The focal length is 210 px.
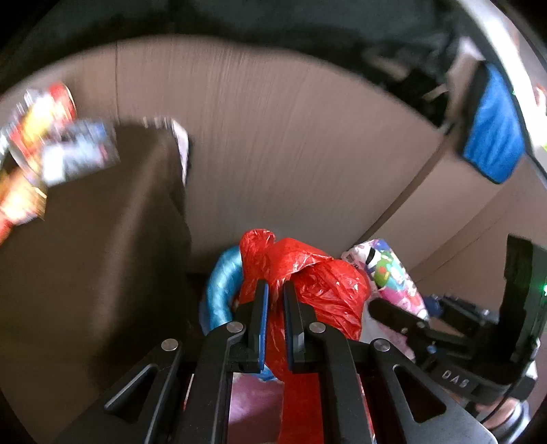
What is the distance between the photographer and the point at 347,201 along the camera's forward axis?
0.339 m

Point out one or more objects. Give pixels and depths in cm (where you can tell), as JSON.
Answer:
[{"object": "dark brown table", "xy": [95, 255], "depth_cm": 9.9}, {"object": "crumpled red plastic bag", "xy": [318, 283], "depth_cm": 12.1}, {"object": "blue towel", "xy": [492, 137]}]

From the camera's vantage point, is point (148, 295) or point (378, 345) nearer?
point (378, 345)

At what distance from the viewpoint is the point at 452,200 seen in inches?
13.34

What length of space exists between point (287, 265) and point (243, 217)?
0.806 feet

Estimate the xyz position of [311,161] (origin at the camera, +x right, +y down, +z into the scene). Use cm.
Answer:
(5.0, -9.1, 26.6)

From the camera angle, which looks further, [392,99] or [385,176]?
[385,176]

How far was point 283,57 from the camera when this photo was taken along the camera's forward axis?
5.96 inches

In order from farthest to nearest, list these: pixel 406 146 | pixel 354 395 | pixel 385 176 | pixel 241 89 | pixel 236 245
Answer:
1. pixel 236 245
2. pixel 385 176
3. pixel 406 146
4. pixel 241 89
5. pixel 354 395

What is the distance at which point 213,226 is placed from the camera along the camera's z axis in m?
0.368

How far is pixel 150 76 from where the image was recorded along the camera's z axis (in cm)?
14.4

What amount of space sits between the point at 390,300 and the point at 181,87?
287mm

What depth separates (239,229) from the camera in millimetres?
385

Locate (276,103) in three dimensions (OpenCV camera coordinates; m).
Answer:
(0.002, -0.135, 0.195)

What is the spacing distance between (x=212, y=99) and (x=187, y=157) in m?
0.082

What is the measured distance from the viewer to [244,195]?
0.311m

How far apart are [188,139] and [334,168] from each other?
196mm

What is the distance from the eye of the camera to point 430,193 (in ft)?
1.033
